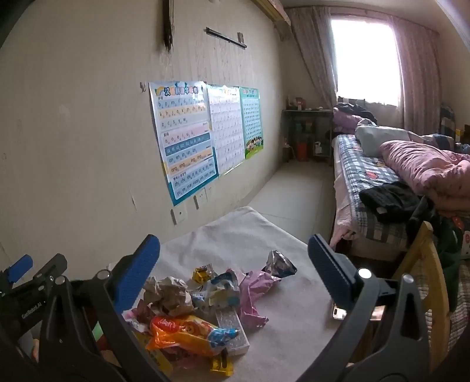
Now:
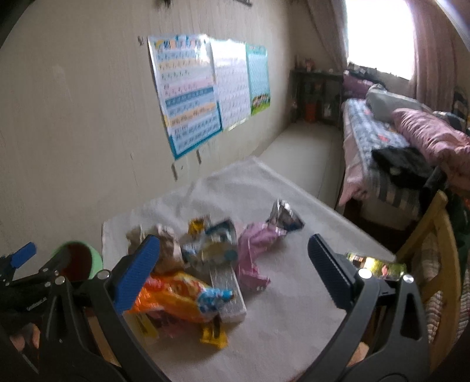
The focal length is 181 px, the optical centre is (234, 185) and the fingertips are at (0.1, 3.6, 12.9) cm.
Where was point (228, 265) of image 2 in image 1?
[231, 308]
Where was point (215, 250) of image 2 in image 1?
[220, 297]
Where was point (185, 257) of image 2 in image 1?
[194, 302]
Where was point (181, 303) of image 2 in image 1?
[194, 341]
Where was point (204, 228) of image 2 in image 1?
[207, 276]
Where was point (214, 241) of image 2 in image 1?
[219, 289]
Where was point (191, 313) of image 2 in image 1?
[203, 348]
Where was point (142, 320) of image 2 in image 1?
[157, 355]
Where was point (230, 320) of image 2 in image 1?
[235, 352]
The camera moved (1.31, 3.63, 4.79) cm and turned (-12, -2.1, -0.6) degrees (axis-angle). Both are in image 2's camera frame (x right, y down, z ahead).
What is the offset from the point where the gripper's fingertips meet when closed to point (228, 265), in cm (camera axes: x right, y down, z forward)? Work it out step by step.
Same point in image 1: (231, 308)
Lens distortion: too large to triangulate
Estimated depth: about 25.1 cm
Right of the camera: about -0.9 cm
Down from the camera: about 11.9 cm
Offset = (right, down, depth) - fingertips = (-0.9, 11.9, 25.1) - (0.1, 3.6, 12.9) = (-1.0, 8.3, 12.2) cm
Between the fingers? no
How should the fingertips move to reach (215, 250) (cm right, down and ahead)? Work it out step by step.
Same point in image 1: (220, 297)
Lens distortion: too large to triangulate
Estimated depth: about 25.2 cm
Right of the camera: about -2.8 cm
Down from the camera: about 9.6 cm
Offset = (right, down, depth) - fingertips = (-2.8, 9.6, 25.2) - (0.1, 3.6, 12.9) = (-2.9, 6.0, 12.3) cm
Between the fingers? no
